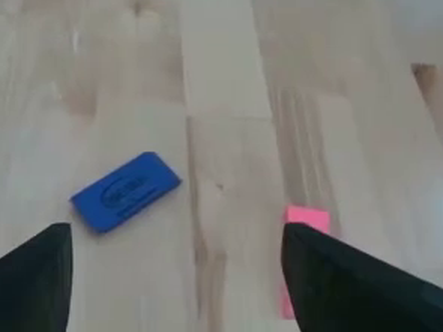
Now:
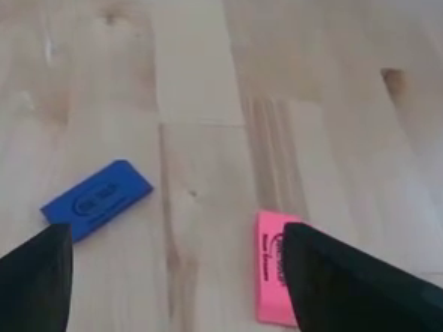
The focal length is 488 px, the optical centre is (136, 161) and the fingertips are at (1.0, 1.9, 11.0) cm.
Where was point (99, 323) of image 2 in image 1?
[126, 319]
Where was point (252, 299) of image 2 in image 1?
[280, 295]
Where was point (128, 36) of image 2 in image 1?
[155, 28]
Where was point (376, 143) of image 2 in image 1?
[406, 139]
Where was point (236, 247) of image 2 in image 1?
[264, 241]
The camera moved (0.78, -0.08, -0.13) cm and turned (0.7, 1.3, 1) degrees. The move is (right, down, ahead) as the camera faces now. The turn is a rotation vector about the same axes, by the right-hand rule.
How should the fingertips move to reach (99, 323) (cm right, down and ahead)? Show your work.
Match in image 1: (126, 319)
Lens distortion: small
Without the rotation = (126, 319) rotated by (-0.7, -1.3, -1) degrees = (118, 326)
Disparity in x = 118 - 99 = 19 px
Pixels from centre = 118 - 136 = -18 px
Depth = (focal length * move right - pixels from centre * move ahead) / disparity = (488 * 0.78 - (-18) * (-0.13)) / 19 = (380.64 - 2.34) / 19 = 378.3 / 19 = 19.9 cm
Right of the camera = (x - centre x) * depth / focal length = (99 - 136) * 19.9 / 488 = -1.5 cm
Down from the camera = (y - centre y) * depth / focal length = (323 - 161) * 19.9 / 488 = 6.6 cm
From the fingertips = (right, down, depth) - fingertips = (-1.5, 6.6, 19.9) - (1.0, 1.9, 11.0) = (-2.5, 4.7, 8.9) cm
Between the fingers? no
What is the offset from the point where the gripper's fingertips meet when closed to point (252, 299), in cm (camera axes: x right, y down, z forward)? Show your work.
Match in image 1: (280, 295)
Lens distortion: small
Without the rotation = (280, 295) rotated by (-0.7, -1.3, -1) degrees = (271, 298)
Disparity in x = 271 - 252 = 19 px
Pixels from centre = 271 - 136 = 135 px
Depth = (focal length * move right - pixels from centre * move ahead) / disparity = (488 * 0.78 - 135 * (-0.13)) / 19 = (380.64 - (-17.55)) / 19 = 398.19 / 19 = 21.0 cm
Right of the camera = (x - centre x) * depth / focal length = (252 - 136) * 21.0 / 488 = 5.0 cm
Down from the camera = (y - centre y) * depth / focal length = (299 - 161) * 21.0 / 488 = 5.9 cm
From the fingertips = (right, down, depth) - fingertips = (5.0, 5.9, 21.0) - (1.0, 1.9, 11.0) = (4.0, 4.0, 10.0) cm
Between the fingers? no
